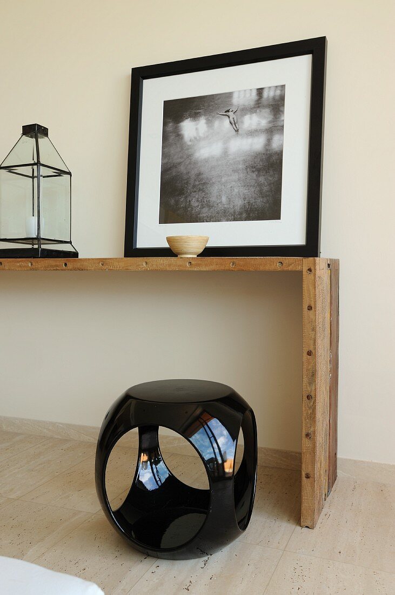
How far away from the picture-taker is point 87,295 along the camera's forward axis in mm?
2318

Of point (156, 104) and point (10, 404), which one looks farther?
point (10, 404)

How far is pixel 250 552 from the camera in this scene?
140cm

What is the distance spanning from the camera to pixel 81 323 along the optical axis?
7.66 ft

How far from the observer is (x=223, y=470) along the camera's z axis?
4.20 ft

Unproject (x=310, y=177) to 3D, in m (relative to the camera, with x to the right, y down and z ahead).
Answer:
(0.40, -0.43, 1.83)

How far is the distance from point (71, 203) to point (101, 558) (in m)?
1.48

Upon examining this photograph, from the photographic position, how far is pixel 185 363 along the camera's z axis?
7.08 ft

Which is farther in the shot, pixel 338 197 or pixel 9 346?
pixel 9 346

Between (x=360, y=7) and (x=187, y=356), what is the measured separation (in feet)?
4.77

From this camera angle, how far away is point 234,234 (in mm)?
1954

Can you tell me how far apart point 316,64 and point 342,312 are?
892 mm

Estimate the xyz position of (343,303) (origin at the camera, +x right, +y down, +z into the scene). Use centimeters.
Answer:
(54, 2, 189)

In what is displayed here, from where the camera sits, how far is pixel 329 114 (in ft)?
6.17

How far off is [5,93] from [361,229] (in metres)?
1.75

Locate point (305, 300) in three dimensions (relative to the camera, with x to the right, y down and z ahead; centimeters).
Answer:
(31, 1, 148)

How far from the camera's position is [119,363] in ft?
7.44

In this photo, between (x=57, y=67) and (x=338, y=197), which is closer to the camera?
(x=338, y=197)

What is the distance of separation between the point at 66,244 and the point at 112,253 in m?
0.19

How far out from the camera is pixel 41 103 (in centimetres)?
235

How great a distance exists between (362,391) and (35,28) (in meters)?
2.13

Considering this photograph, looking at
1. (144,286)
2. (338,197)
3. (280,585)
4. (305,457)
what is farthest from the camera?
(144,286)

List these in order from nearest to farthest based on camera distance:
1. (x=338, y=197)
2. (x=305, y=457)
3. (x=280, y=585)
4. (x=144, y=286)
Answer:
(x=280, y=585) → (x=305, y=457) → (x=338, y=197) → (x=144, y=286)
